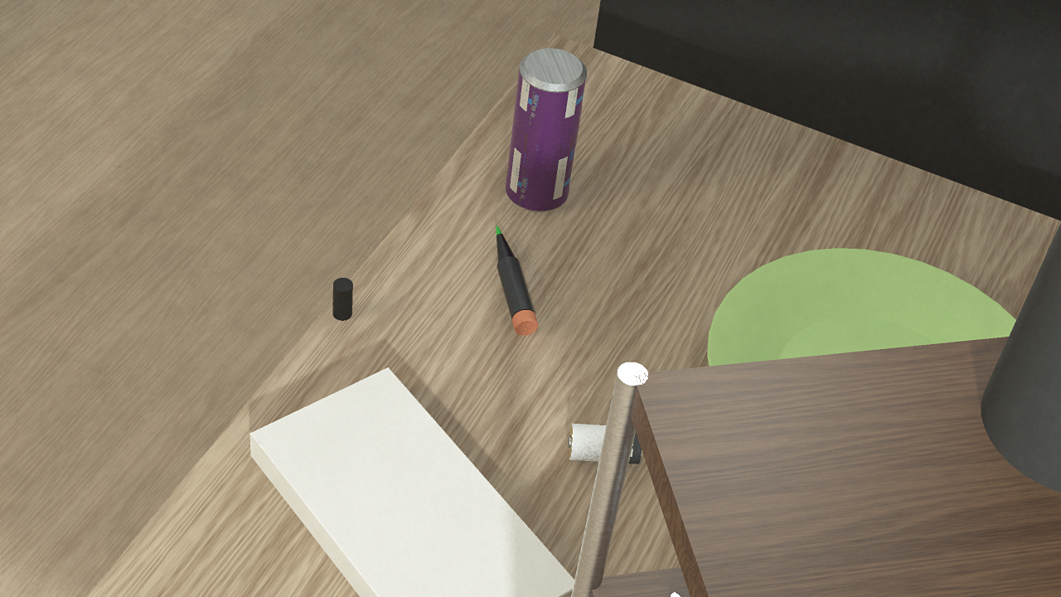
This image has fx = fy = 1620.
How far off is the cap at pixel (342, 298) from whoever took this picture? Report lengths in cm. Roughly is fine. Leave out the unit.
121
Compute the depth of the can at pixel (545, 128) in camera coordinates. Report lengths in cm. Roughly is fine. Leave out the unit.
127
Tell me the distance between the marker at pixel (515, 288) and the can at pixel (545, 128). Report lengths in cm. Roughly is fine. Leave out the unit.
13
